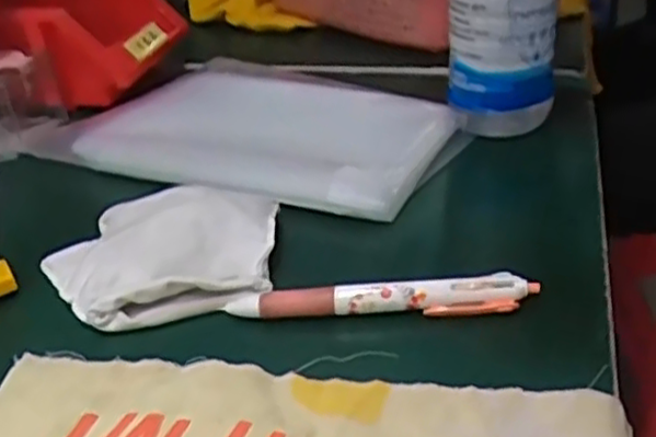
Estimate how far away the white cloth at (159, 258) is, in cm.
39.0
